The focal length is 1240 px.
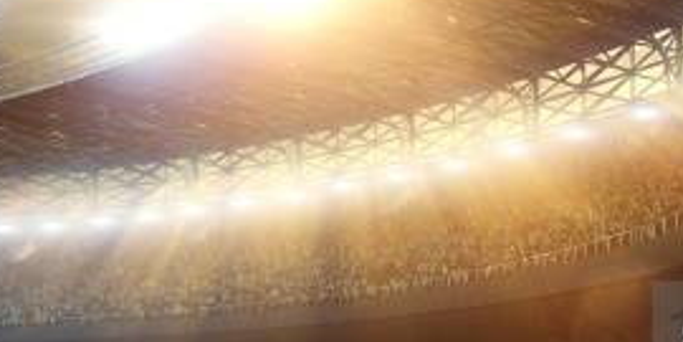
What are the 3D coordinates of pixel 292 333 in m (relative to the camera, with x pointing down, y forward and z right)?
(4.27, 32.96, -1.28)

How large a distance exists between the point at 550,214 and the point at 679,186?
17.9 ft

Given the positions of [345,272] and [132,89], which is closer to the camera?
[132,89]

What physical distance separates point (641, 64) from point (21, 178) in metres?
28.4

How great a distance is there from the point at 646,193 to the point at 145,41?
10264mm

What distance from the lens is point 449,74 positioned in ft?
97.1

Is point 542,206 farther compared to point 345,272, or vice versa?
point 345,272

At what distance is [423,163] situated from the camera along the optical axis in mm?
35657

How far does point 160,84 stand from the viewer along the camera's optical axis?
29144 mm

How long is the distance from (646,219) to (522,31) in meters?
5.23

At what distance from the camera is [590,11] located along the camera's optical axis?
77.7 ft

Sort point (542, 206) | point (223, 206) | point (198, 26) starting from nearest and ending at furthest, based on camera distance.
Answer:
point (198, 26), point (542, 206), point (223, 206)

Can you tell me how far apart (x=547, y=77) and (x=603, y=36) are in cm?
389

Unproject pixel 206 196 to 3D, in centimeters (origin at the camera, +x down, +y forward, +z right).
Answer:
(90, 4397, -462)

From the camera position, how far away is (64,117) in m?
33.0

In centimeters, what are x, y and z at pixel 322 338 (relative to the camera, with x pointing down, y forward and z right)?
(441, 3290, -49)

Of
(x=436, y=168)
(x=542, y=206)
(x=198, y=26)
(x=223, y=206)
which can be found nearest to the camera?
(x=198, y=26)

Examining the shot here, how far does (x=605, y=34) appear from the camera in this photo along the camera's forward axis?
25.5 meters

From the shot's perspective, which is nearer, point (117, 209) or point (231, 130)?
point (231, 130)

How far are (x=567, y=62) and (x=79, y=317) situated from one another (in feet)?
64.0

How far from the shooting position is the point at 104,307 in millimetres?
42020

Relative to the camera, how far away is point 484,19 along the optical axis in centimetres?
2434

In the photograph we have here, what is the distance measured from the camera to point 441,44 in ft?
86.5
